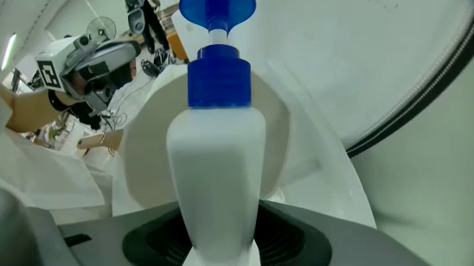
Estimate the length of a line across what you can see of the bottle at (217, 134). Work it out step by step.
Physical size: about 3.9 cm
Opposite edges: (167, 134), (265, 134)
Apparent size = 265 - 167 = 98 px
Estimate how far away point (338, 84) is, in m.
0.152
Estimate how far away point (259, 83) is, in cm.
22.4
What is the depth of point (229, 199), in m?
0.056
